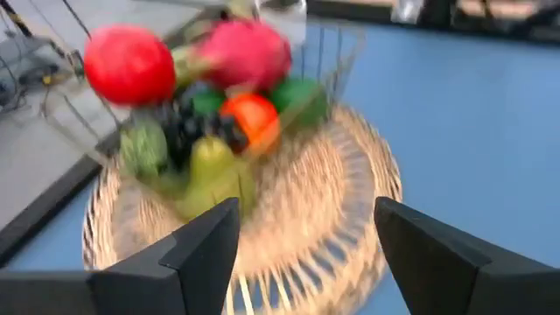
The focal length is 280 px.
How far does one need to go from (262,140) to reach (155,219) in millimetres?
152

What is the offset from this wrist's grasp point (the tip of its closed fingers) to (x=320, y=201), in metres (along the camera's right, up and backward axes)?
(0.034, -0.028, -0.212)

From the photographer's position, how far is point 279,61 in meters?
0.35

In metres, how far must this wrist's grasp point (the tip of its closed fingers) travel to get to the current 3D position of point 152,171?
0.17

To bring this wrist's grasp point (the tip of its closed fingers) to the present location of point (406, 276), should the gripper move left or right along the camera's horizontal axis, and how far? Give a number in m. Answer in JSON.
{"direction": "right", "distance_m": 0.027}

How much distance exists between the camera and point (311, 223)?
0.31 metres

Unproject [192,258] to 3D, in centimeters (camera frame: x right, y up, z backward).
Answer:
(-2.0, -2.2, -6.3)

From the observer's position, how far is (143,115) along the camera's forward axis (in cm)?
24.6

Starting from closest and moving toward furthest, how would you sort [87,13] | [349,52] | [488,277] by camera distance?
1. [488,277]
2. [349,52]
3. [87,13]

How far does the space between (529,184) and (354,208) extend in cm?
20.4

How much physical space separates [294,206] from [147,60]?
0.684 ft

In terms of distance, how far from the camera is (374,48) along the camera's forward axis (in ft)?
1.71

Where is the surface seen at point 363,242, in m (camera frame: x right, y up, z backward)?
(0.083, -0.084, -0.287)

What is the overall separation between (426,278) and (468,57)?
0.54 metres

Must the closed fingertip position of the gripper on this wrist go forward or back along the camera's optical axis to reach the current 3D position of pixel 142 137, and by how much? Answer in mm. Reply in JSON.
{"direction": "forward", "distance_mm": 122}

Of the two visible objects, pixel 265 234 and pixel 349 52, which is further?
pixel 349 52

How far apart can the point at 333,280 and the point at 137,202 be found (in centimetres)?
24.3

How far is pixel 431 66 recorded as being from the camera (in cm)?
47.4

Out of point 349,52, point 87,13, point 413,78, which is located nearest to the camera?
point 413,78

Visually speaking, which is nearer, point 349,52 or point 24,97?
point 349,52

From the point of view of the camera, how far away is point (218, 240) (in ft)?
0.26

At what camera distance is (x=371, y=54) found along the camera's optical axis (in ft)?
1.67

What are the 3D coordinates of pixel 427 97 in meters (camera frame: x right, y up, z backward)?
(0.220, 0.095, -0.426)

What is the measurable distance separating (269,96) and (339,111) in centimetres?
11.4

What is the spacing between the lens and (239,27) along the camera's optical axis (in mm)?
325

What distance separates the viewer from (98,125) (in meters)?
1.71

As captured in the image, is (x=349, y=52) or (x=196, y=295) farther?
(x=349, y=52)
